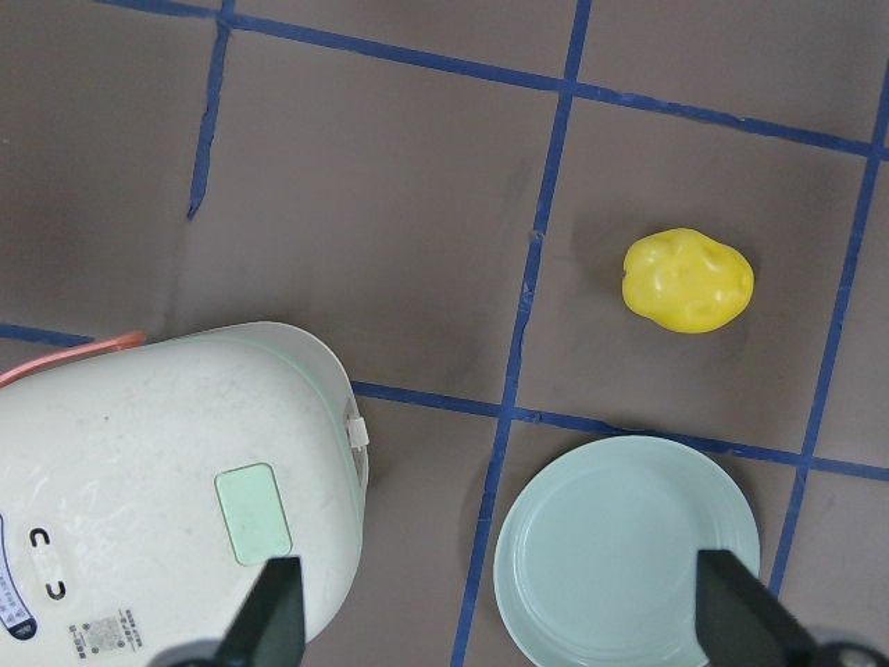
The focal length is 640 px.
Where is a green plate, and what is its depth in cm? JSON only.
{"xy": [603, 535], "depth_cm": 48.9}
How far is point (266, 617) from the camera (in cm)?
11.9
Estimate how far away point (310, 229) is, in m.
0.461
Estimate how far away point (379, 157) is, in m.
0.459
